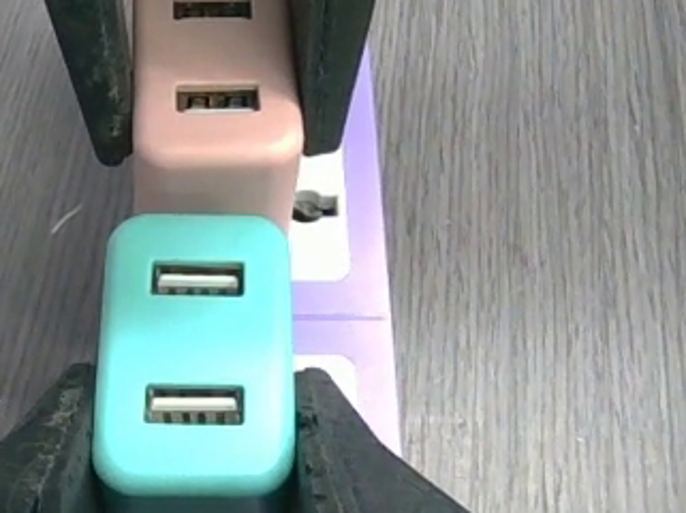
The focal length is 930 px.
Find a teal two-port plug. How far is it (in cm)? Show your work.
Pixel: (197, 343)
Opposite edges: (97, 389), (293, 389)
Span in pixels = 293 - 97 = 196 px
Real span ≈ 2.5 cm
Distance = focal length * real span / span in pixels = 930 * 2.5 / 196 = 11.9 cm
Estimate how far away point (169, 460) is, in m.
0.102
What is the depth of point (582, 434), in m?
0.191
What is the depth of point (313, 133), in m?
0.142
